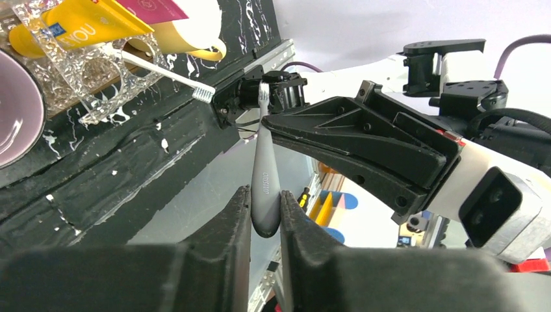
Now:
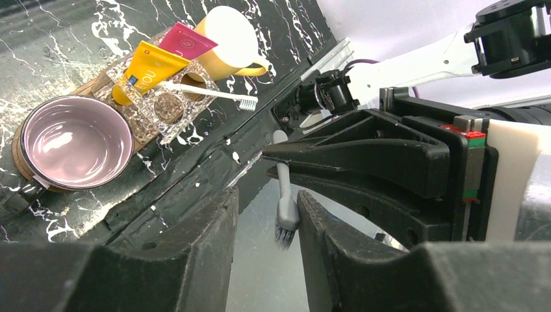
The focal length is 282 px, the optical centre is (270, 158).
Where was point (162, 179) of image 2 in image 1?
[67, 161]
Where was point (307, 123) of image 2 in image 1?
[243, 120]
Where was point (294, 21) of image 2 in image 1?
[247, 8]
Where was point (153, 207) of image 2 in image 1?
[49, 197]
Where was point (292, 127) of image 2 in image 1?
[230, 120]
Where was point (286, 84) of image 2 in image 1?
[228, 72]
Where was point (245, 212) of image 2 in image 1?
[166, 208]
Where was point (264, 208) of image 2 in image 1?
[187, 205]
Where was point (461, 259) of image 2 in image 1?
on the gripper
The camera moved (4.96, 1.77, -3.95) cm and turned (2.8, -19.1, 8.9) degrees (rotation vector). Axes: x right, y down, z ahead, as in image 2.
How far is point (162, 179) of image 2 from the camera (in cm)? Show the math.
Match in image 1: (67, 161)
Lens distortion: small
Corrected for the turn = (67, 161) rotated by (-2.8, 19.1, -8.9) degrees = (188, 193)
Disparity in x = 188 - 162 = 26 px
Pixels from centre = 188 - 270 = -82 px
Depth = (focal length * move right - pixels from centre * move ahead) / disparity = (282 * 4.96 - (-82) * (-3.95)) / 26 = (1398.72 - 323.9) / 26 = 1074.82 / 26 = 41.3 cm
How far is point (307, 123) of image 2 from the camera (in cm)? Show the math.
Match in image 1: (243, 120)
Lens distortion: small
Corrected for the turn = (243, 120) rotated by (-2.8, 19.1, -8.9) degrees = (333, 131)
Disparity in x = 333 - 307 = 26 px
Pixels from centre = 333 - 270 = 63 px
Depth = (focal length * move right - pixels from centre * move ahead) / disparity = (282 * 4.96 - 63 * (-3.95)) / 26 = (1398.72 - (-248.85)) / 26 = 1647.57 / 26 = 63.4 cm
